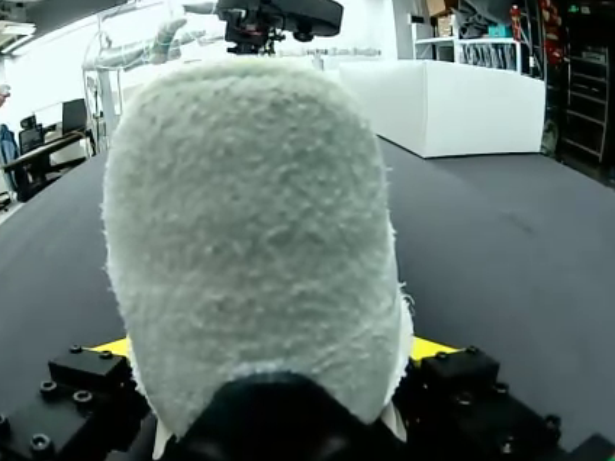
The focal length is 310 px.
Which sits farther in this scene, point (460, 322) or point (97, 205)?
point (97, 205)

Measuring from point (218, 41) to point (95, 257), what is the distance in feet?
7.886

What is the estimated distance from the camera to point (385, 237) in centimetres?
6.7

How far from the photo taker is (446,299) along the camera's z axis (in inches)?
6.50

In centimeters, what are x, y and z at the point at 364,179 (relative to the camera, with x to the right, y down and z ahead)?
(1.2, -1.1, 6.3)

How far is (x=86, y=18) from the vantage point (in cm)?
286.4

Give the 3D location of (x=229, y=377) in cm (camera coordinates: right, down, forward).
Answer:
(-1.6, 3.1, 5.7)

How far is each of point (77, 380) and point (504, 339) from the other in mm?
183

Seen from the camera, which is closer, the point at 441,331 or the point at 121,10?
the point at 441,331

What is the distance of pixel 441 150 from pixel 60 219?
535 millimetres

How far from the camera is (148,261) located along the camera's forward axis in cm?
5.5

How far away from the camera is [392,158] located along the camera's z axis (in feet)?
1.356

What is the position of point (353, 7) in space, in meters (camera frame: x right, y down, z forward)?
(0.811, -3.438, 3.788)

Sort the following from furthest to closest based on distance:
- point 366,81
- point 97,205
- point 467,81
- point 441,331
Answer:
point 366,81 → point 467,81 → point 97,205 → point 441,331

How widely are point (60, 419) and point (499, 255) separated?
25.4cm

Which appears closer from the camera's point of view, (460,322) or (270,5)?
(460,322)

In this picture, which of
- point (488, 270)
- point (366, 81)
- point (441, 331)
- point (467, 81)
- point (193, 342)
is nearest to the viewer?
point (193, 342)

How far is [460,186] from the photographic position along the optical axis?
0.318m

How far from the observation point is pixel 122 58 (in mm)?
1341

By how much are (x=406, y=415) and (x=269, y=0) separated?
0.911 feet

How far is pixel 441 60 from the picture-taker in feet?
12.712

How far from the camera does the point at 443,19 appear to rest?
3.406 meters

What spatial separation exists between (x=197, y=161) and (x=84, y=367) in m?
0.064
